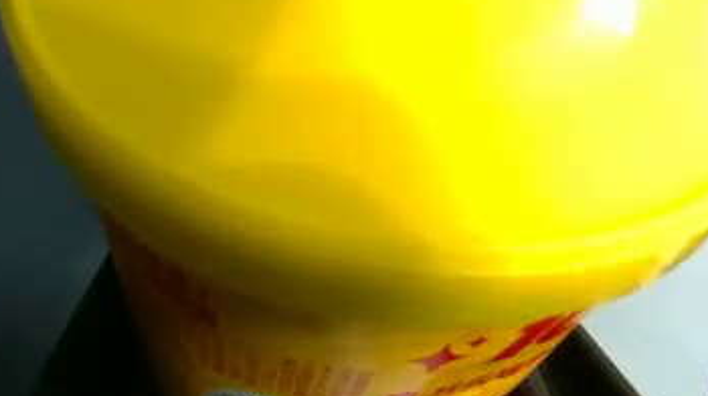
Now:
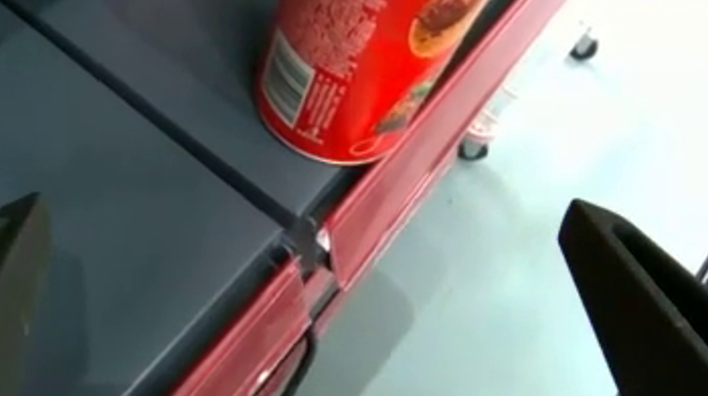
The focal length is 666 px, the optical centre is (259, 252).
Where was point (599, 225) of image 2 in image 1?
on the gripper
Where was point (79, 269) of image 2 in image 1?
out of view
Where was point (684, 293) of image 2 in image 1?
on the gripper
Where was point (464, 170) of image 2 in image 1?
hidden
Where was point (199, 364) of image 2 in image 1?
out of view
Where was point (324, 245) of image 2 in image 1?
out of view
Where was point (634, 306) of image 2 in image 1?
on the gripper
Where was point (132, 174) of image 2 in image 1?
out of view
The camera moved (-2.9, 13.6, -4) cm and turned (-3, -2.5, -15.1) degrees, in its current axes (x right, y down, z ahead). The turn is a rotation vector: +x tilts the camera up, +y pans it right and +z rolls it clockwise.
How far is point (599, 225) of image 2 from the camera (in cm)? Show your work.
Match in image 1: it moves with the camera, so can't triangulate
Estimated depth ≈ 11.8 cm
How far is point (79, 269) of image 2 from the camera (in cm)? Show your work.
Match in image 1: out of view, so can't triangulate
Estimated depth ≈ 23.1 cm
